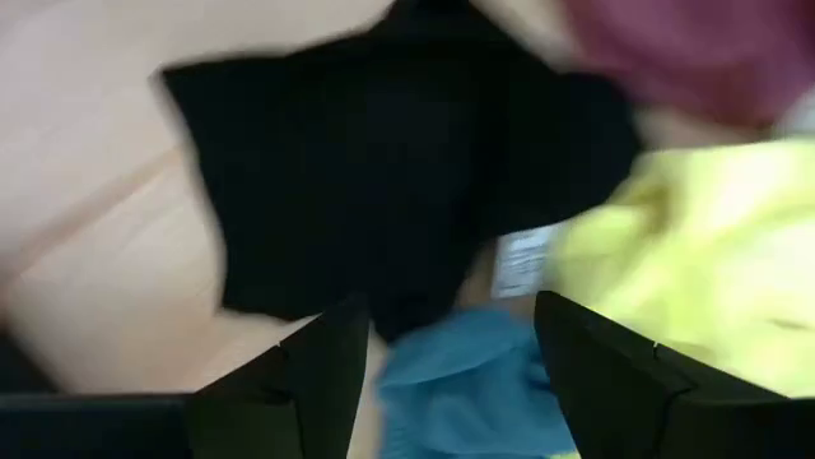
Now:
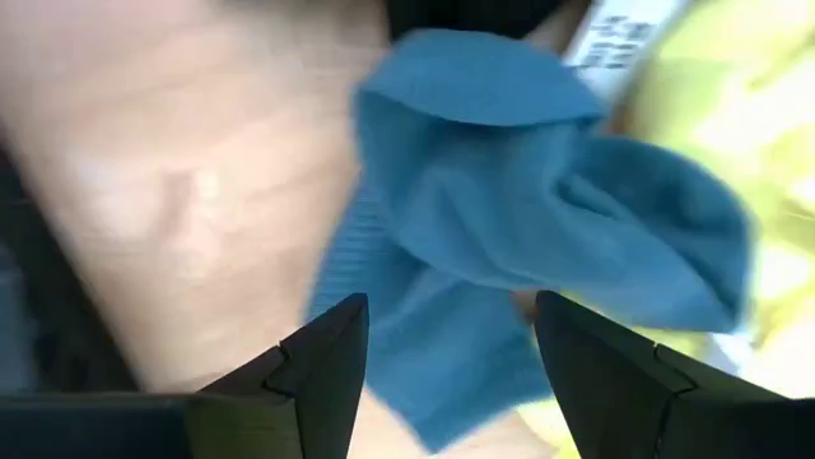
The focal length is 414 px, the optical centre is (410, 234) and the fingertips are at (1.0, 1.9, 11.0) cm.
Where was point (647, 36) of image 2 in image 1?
[548, 249]
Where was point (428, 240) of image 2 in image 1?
[447, 438]
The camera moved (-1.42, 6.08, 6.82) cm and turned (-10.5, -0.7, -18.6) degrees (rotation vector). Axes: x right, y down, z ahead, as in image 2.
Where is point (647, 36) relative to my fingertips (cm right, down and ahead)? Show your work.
In image 1: (548, 249)
Lens distortion: small
Without the rotation = (548, 249) rotated by (10.5, 0.7, 18.6) degrees = (554, 219)
Parallax in y = 219 - 36 = 183 px
Pixels from centre = 219 - 234 = -15 px
Depth = (focal length × move down - pixels from centre × move ahead) / parallax = (414 × 6.08 - (-15) × 6.82) / 183 = (2517.12 - (-102.3)) / 183 = 2619.42 / 183 = 14.3 cm
Right of the camera = (x - centre x) × depth / focal length = (647 - 410) × 14.3 / 414 = 8.2 cm
Down from the camera = (y - centre y) × depth / focal length = (36 - 234) × 14.3 / 414 = -6.8 cm
From the fingertips = (right, down, depth) - fingertips = (8.2, -6.8, 14.3) - (1.0, 1.9, 11.0) = (7.2, -8.7, 3.3) cm
Would closing now pinch that exact spot? no
